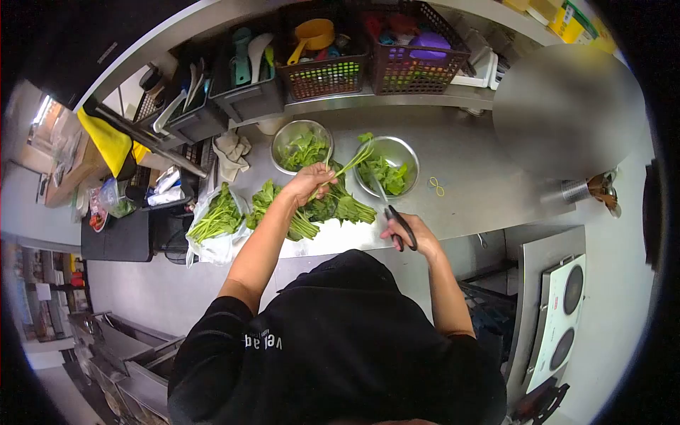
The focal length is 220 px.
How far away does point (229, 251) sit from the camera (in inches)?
23.92

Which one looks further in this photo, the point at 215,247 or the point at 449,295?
the point at 215,247

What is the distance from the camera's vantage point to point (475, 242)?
1.298 m

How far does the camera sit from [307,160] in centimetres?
67.4

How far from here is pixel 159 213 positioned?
0.970m

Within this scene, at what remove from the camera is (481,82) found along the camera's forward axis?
36.9 cm

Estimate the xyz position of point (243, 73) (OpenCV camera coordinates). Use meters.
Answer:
(-0.195, -0.321, 0.384)

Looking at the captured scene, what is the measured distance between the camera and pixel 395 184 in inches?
24.45

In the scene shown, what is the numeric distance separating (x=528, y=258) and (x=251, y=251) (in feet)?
2.935

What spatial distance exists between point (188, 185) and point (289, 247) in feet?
1.660

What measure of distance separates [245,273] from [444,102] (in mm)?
833

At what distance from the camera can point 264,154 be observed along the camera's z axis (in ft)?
2.287

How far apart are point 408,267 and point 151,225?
5.513 feet

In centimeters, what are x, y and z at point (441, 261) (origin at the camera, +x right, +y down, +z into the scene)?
(22.7, 9.4, 39.4)

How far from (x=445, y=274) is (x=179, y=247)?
1.252 meters

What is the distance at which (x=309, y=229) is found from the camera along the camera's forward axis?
636mm

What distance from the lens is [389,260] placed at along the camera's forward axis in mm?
1548

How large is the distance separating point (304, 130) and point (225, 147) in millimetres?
281

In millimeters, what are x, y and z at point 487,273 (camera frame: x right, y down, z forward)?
(1272, 468, 1369)
